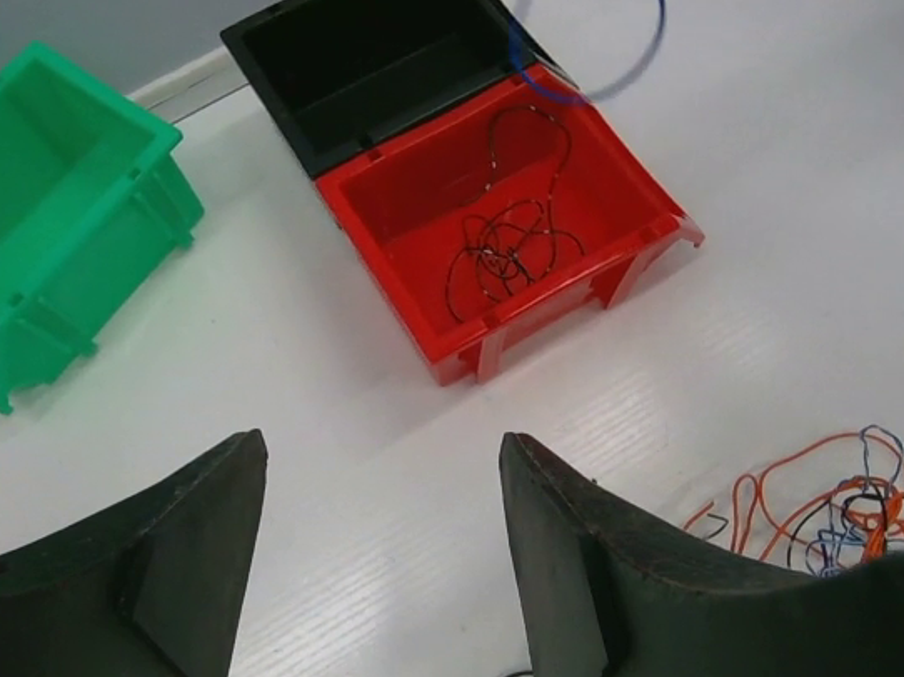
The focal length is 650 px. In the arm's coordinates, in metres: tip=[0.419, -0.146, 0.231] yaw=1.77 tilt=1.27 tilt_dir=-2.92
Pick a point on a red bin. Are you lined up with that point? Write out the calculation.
Red bin: at (419, 197)
Going straight down, the gripper lands at: (429, 552)
Offset right in the picture ≈ 0.000 m
Offset up in the picture ≈ 0.198 m
Picture right, in the arm's axes = (cos(yaw), sin(yaw)) = (cos(1.77), sin(1.77)) = (-0.198, 0.980)
Picture up, in the arm's axes = (-sin(yaw), cos(yaw)) = (-0.980, -0.198)
Move = offset right * picture right + offset up * picture up = 0.000 * (-0.198, 0.980) + 0.198 * (-0.980, -0.198) = (-0.194, -0.039) m
Goal = tip + move = (0.419, -0.146) + (-0.194, -0.039) = (0.225, -0.185) m
Distance to move = sqrt((-0.194)^2 + (-0.039)^2) = 0.198 m
Lined up (within 0.02 m)? 0.198 >= 0.02, so no
